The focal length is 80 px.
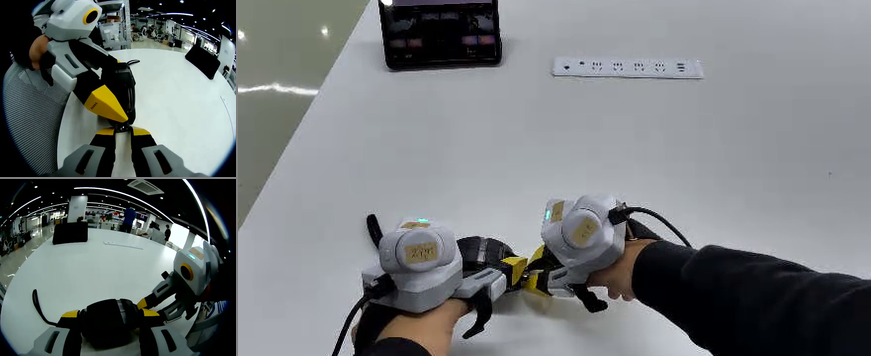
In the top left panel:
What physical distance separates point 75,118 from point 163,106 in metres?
0.192

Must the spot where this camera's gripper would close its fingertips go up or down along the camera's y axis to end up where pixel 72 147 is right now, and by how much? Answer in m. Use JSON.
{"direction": "down", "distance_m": 0.045}

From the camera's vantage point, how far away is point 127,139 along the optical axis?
110mm

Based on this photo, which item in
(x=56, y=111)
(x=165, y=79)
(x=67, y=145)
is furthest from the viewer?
(x=165, y=79)

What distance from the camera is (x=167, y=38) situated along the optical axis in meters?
3.004

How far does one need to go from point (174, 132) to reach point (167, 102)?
7.0 centimetres

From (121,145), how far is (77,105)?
0.134 metres

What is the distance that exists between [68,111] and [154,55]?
0.416 m

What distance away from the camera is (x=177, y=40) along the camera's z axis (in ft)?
9.022

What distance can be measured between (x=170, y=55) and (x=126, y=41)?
2.037ft

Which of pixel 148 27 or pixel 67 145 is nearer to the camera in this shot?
pixel 67 145

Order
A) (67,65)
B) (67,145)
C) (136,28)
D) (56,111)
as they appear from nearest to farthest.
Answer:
(67,65), (67,145), (56,111), (136,28)

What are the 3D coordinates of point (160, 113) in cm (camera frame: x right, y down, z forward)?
(7.8, 4.6, 13.6)

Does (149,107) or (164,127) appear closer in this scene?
(164,127)

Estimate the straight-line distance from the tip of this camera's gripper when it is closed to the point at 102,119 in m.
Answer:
0.042

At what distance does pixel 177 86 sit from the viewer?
181mm

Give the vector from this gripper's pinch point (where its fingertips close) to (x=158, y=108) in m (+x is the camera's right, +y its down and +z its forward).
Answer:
(0.073, -0.024, 0.019)

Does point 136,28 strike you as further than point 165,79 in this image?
Yes

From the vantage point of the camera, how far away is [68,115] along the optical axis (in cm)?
14.6

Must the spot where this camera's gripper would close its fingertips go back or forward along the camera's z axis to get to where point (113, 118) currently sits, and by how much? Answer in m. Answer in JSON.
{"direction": "back", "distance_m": 0.037}

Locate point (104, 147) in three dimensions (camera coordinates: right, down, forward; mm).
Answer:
(-16, 55, 60)

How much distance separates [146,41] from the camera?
10.936 feet

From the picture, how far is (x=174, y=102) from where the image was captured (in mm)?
149

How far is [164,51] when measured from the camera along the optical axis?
1.283 feet

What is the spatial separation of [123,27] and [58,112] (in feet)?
4.961

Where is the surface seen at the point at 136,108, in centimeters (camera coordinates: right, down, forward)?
(3.0, 3.5, 15.1)

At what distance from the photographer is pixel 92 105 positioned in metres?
0.079
